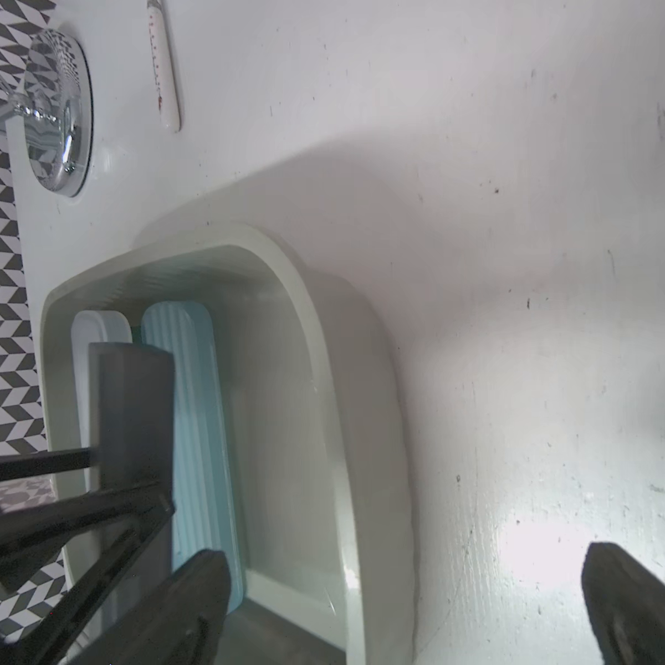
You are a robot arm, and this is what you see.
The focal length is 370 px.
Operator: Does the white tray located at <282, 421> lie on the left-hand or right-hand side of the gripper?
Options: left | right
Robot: left
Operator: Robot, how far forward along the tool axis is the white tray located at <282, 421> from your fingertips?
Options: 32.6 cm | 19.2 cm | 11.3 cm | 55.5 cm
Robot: 11.3 cm
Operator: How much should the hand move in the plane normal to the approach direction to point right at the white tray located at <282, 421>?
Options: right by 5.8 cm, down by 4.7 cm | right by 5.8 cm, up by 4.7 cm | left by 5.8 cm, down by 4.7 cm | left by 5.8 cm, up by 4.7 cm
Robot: left by 5.8 cm, down by 4.7 cm
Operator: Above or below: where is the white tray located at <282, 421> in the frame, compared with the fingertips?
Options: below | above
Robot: above
